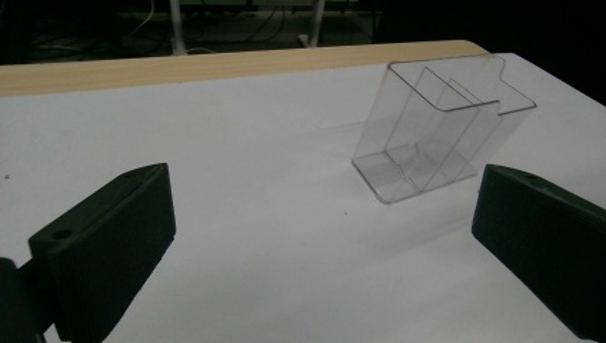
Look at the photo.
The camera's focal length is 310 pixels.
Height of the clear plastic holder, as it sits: 10.1 centimeters
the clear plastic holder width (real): 14.6 centimeters
